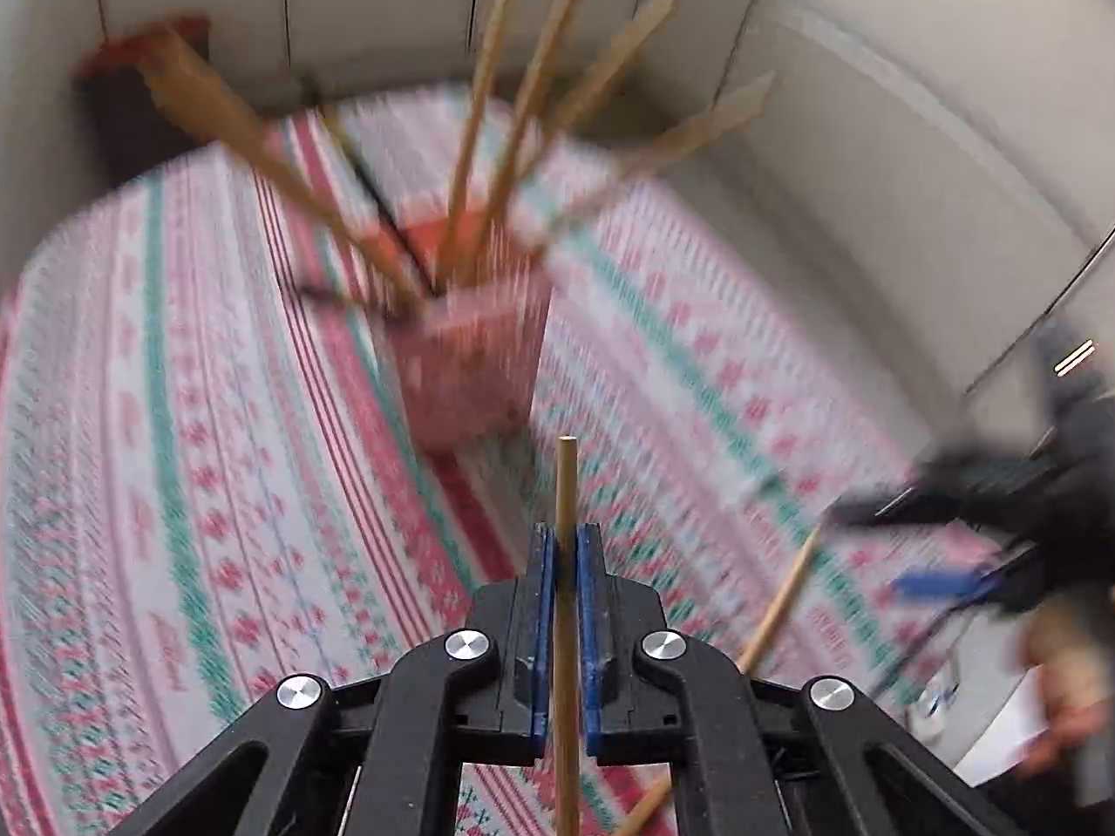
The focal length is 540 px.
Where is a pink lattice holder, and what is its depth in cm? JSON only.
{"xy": [465, 361], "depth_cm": 21.7}
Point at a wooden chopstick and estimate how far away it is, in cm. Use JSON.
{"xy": [779, 608], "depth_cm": 25.5}
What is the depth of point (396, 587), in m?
0.229
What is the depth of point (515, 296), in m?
0.200
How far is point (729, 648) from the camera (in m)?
0.239
